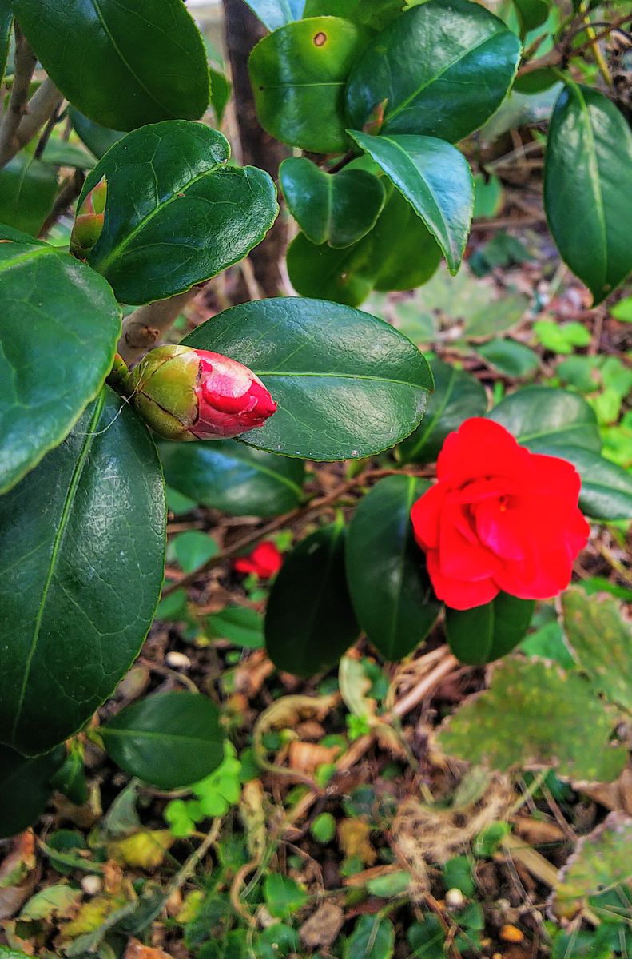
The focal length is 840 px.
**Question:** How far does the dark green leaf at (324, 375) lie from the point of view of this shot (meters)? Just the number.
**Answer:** 0.231

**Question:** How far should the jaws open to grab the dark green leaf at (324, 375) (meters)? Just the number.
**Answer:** 0.043

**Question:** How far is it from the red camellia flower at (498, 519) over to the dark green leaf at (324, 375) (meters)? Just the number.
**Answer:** 0.106

